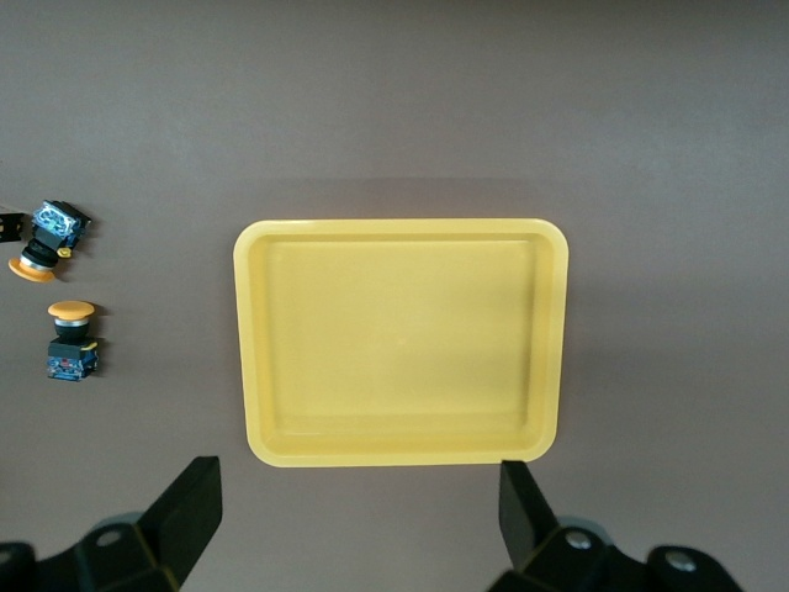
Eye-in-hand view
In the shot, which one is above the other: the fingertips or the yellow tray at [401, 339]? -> The yellow tray at [401, 339].
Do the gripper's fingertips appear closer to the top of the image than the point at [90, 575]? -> Yes.
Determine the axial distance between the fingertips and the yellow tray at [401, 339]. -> About 0.351 m.
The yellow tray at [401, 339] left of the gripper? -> No.
